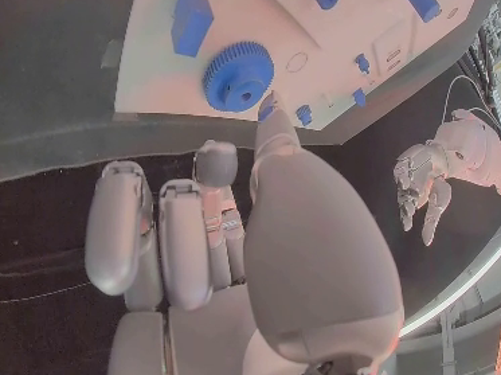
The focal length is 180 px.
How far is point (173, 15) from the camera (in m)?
0.078
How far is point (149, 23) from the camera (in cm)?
7.5
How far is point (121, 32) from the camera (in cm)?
7.0
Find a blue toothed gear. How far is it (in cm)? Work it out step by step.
Position in the image: (238, 78)
Opposite edges: (211, 105), (266, 50)
Apparent size = sqrt((266 - 211)**2 + (105 - 50)**2) = 78 px
Physical size ~ 5.6 cm
Depth = focal length * physical size / apparent size = 180 * 5.6 / 78 = 12.9 cm
